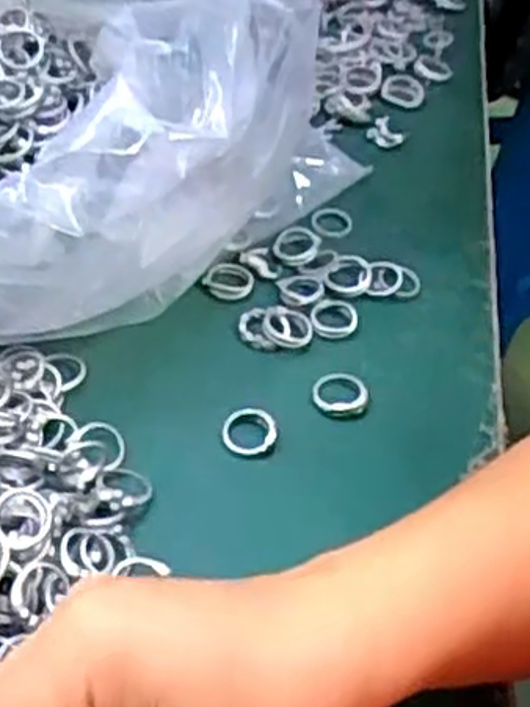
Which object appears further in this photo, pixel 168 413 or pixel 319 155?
pixel 319 155

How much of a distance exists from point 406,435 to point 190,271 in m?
0.110

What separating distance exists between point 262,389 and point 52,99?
0.510 ft

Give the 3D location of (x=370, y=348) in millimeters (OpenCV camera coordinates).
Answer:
(46, -2, 450)

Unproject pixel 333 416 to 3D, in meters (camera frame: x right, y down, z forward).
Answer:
(0.027, 0.025, 0.419)

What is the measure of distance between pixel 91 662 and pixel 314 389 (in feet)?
0.654

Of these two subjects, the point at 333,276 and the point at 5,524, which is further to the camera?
the point at 333,276

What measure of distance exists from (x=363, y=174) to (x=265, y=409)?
0.540ft

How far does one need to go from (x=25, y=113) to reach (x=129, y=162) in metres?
0.097

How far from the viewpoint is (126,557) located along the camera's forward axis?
1.178 feet

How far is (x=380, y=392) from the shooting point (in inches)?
17.01

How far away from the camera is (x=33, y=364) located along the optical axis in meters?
0.404

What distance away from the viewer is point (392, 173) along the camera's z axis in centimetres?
53.1

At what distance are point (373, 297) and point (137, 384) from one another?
0.120 meters

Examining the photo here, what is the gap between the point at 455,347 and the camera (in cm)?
46.0

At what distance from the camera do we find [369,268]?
0.476 meters

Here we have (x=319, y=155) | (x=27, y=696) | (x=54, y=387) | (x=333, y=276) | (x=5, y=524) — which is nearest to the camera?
(x=27, y=696)

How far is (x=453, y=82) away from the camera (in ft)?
1.917

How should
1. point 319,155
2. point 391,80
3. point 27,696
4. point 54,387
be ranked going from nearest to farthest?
1. point 27,696
2. point 54,387
3. point 319,155
4. point 391,80

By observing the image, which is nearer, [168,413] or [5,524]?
[5,524]

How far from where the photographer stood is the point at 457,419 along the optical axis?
16.93 inches

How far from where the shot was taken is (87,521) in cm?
35.9

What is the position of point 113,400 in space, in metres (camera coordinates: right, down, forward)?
(-0.062, 0.019, 0.411)
